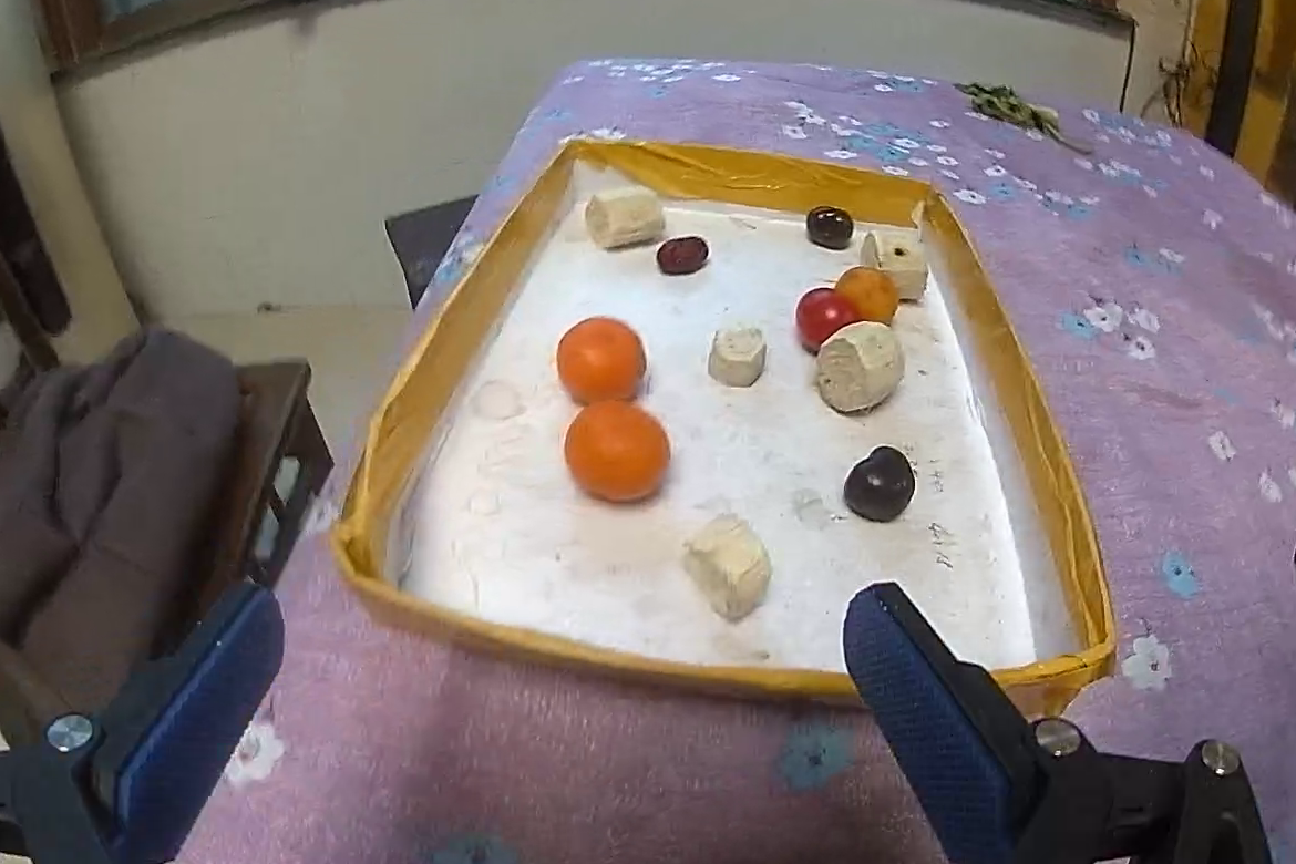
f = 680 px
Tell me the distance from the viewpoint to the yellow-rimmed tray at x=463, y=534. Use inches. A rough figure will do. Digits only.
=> 9
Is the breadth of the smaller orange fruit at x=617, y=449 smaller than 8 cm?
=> Yes
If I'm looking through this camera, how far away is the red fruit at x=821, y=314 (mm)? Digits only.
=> 278
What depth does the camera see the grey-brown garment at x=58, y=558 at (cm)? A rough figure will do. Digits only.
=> 46
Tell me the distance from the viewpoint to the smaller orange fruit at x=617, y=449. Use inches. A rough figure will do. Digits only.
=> 8
